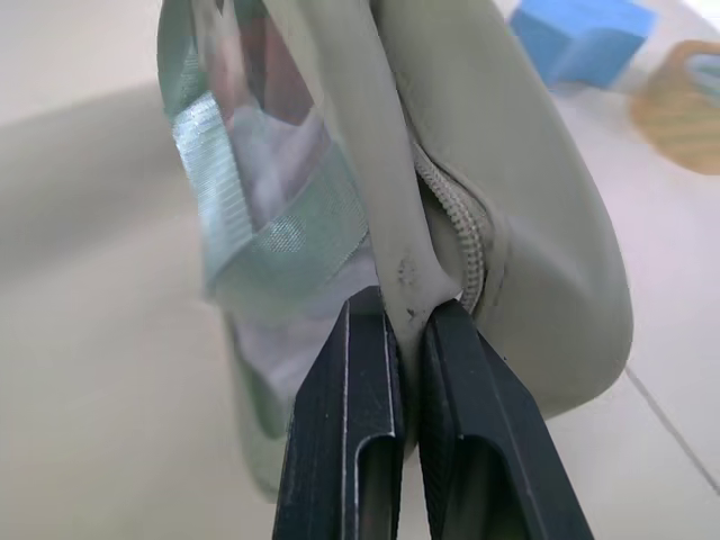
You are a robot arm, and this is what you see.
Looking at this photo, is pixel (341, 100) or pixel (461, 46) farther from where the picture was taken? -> pixel (461, 46)
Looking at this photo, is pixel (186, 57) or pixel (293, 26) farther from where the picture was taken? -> pixel (186, 57)
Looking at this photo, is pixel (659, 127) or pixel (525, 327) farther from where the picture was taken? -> pixel (659, 127)
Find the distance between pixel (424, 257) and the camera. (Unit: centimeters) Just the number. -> 8
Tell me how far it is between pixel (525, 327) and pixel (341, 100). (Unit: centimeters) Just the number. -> 6
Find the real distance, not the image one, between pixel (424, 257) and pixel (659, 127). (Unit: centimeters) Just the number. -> 36
